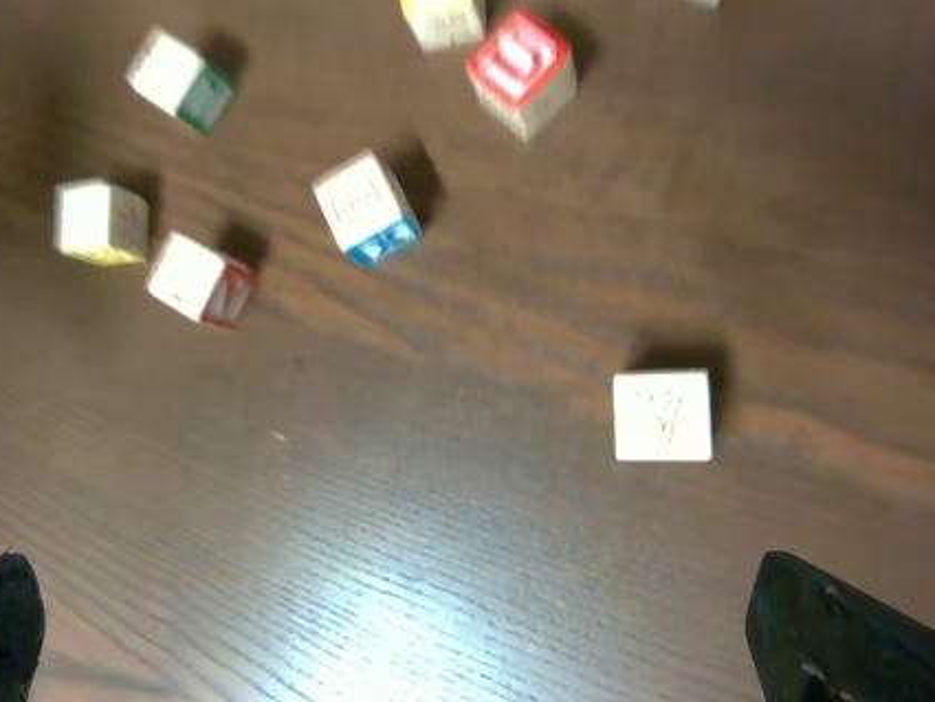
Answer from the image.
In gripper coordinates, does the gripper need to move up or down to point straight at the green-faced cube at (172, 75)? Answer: Up
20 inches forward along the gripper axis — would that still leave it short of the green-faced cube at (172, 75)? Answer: No
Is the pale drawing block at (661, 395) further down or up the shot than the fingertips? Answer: Up
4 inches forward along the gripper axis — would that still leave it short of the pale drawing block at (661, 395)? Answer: Yes
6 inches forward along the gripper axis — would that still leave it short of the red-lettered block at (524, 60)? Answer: Yes
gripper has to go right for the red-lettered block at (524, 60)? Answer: Yes
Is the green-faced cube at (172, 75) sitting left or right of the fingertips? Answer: Left
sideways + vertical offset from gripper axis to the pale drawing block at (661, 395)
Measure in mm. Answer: Right by 94 millimeters; down by 43 millimeters
